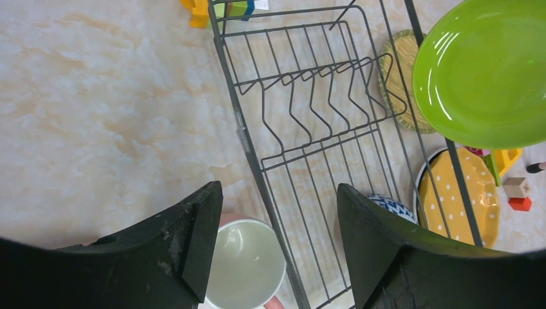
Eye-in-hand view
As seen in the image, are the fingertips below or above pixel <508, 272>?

The fingertips appear above pixel <508, 272> in the image.

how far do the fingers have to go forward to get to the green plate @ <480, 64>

The green plate @ <480, 64> lies ahead of the gripper tips, along the gripper axis, by 16.6 centimeters.

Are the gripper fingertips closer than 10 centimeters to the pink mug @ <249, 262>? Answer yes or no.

No

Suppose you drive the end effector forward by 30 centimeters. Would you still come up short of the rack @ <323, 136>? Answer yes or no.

No

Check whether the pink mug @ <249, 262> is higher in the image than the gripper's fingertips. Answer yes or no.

No.

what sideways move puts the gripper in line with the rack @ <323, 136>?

To line the gripper up with the rack @ <323, 136>, it needs to move 6.7 centimeters right.

